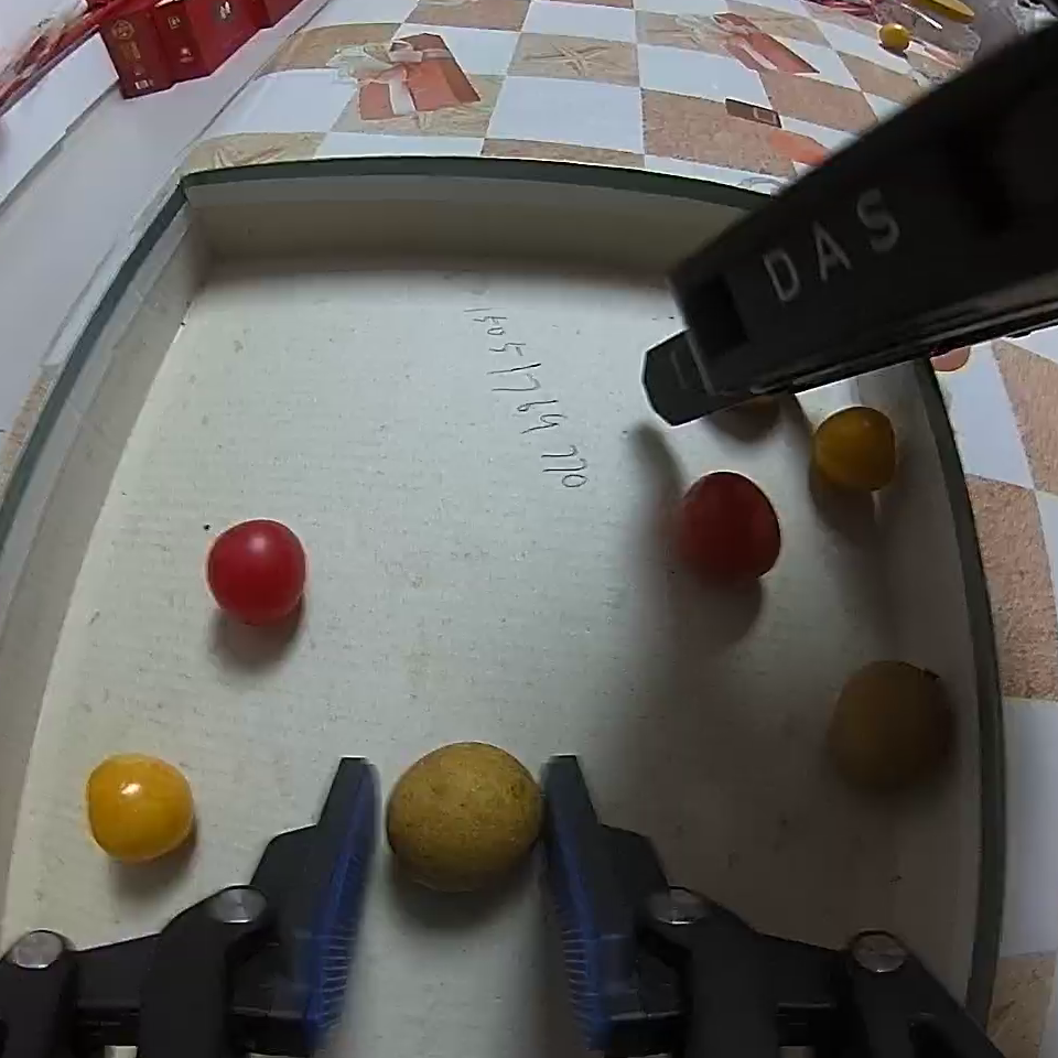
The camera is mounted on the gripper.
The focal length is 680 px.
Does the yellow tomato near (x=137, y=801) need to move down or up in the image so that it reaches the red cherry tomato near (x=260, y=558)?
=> up
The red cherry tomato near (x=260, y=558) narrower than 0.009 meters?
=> no
